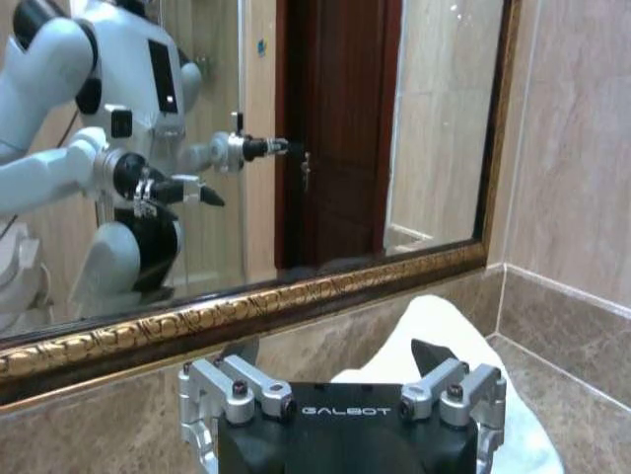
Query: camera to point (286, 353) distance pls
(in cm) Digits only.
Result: 41.0
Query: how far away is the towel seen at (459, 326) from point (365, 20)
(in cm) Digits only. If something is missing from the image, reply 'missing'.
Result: 89.1
